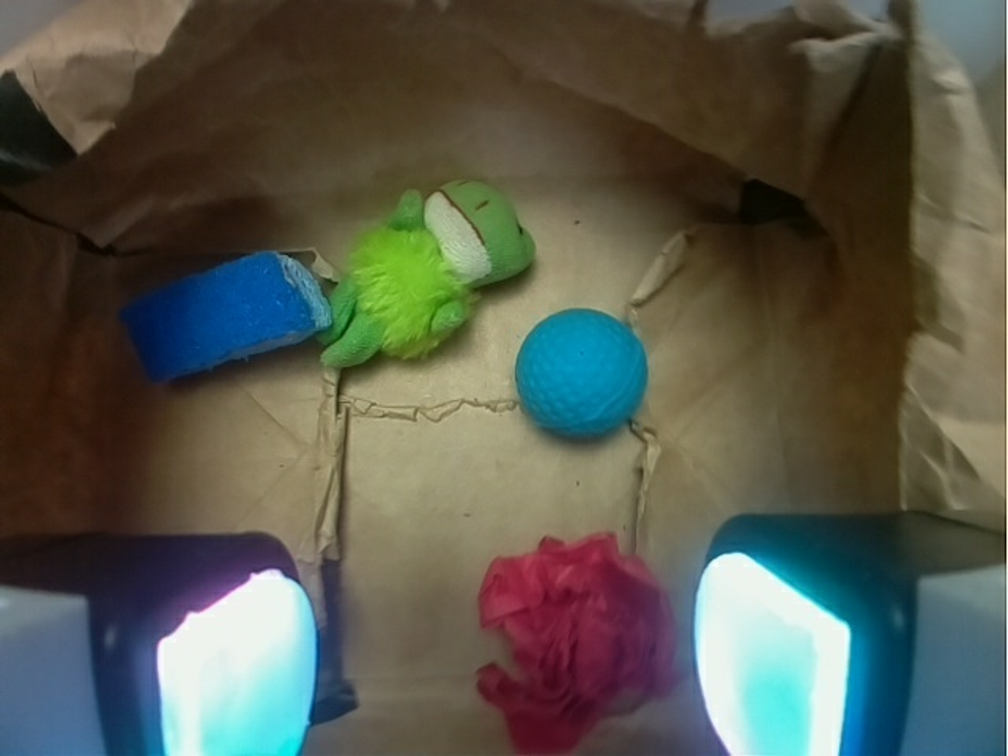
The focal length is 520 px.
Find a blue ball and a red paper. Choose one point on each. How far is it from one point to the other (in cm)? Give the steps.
Blue ball: at (583, 363), depth ≈ 15.0 cm
Red paper: at (583, 610), depth ≈ 14.1 cm
Offset in the image plane ≈ 6.8 cm
Depth offset = 15.0 - 14.1 = 0.9 cm
Total distance = √(offset in the image plane² + depth offset²) = √(6.8² + 0.9²) = 6.9 cm
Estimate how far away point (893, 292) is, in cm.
9.5
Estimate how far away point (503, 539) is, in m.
0.179
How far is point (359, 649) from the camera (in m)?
0.174
